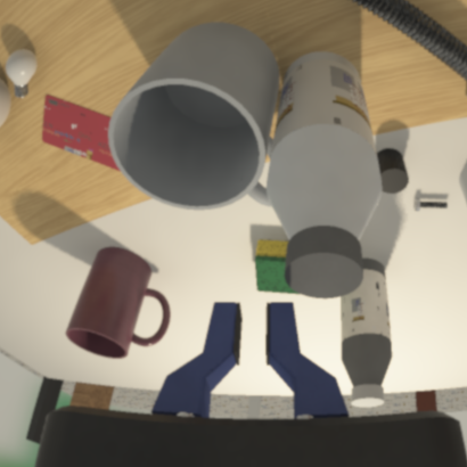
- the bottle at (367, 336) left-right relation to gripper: right
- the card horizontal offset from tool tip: left 6.3 inches
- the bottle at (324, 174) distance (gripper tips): 2.4 inches
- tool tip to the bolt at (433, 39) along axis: 5.0 inches
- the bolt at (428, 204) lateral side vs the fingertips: right
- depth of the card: 10.6 inches
